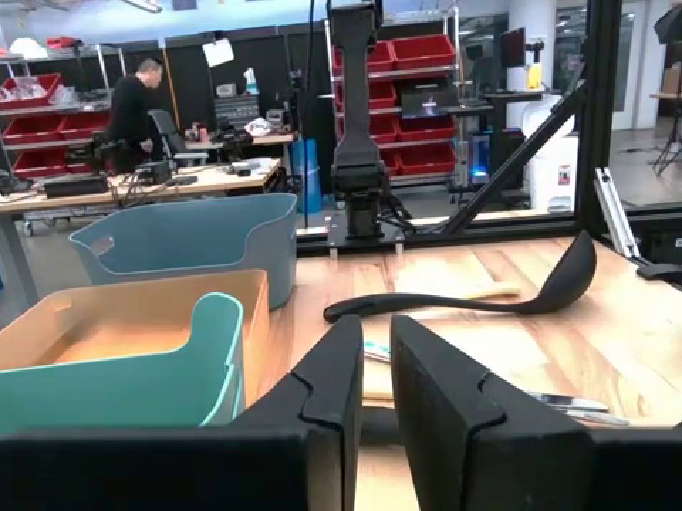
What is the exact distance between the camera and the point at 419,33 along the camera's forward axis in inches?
187.07

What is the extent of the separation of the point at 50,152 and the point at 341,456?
5.769 metres

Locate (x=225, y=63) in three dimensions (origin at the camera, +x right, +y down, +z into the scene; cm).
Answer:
(-125.9, -209.1, 497.8)

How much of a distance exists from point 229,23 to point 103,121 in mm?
1723

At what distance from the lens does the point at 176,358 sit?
1.073 ft

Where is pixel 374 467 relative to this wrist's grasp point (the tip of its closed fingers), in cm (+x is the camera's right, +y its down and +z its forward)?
(1.5, 13.1, 21.6)

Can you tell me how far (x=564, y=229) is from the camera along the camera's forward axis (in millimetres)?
758

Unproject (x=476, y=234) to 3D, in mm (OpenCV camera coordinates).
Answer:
(224, -34, 764)

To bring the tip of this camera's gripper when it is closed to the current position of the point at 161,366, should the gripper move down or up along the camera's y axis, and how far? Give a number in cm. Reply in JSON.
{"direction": "down", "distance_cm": 6.1}

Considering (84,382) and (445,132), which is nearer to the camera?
(84,382)

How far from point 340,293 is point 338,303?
7.1cm

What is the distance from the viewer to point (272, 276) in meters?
0.564

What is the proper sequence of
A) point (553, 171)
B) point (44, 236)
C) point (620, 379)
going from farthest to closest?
point (44, 236), point (553, 171), point (620, 379)

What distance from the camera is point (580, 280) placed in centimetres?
50.1

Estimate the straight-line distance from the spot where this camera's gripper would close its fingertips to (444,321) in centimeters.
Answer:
42.5

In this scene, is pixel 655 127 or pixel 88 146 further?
pixel 655 127

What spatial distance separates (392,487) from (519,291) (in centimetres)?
33.6

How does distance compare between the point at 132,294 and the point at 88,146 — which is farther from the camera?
the point at 88,146

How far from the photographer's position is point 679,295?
52.4 cm

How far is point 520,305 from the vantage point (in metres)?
0.514

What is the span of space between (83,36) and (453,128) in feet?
13.511

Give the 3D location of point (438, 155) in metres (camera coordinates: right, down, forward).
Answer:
(1.002, -1.033, 4.767)

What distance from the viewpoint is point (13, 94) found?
465.1 cm

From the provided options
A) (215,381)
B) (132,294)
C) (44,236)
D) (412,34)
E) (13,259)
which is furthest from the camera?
(412,34)

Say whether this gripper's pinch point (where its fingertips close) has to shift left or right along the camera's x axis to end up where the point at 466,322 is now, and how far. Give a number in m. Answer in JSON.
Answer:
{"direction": "right", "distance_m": 0.130}

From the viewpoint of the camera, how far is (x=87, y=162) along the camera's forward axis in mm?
2731

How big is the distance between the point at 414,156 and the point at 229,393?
4720mm
